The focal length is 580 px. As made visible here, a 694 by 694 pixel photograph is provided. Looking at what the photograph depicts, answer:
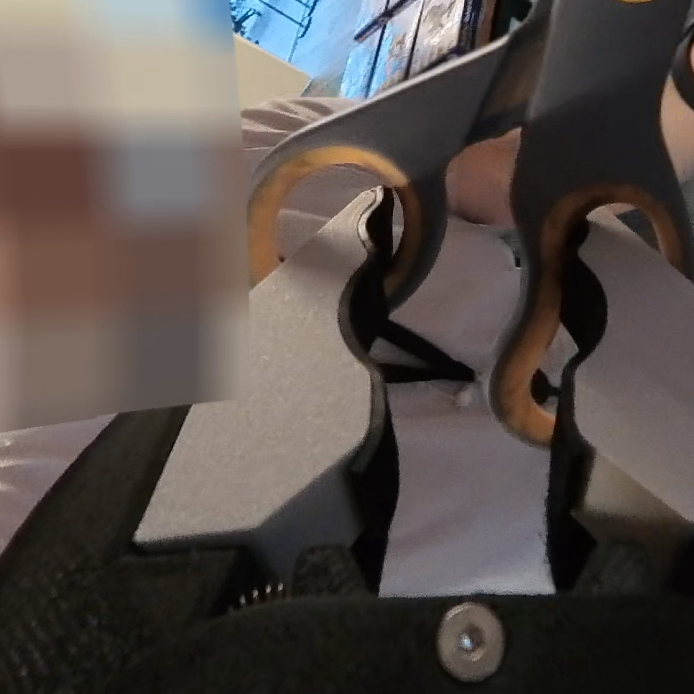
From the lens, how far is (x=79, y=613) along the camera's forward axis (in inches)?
2.73

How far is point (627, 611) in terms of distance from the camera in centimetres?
5.3

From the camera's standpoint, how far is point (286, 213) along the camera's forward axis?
0.418 m

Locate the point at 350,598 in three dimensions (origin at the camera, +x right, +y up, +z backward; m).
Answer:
(0.001, -0.022, -0.060)

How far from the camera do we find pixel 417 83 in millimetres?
100

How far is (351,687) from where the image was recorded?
5.5 centimetres

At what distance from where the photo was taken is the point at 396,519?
42.0 centimetres

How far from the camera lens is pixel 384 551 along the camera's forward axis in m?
0.407

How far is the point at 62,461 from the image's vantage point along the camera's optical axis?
0.382m

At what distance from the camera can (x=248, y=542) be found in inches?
2.81
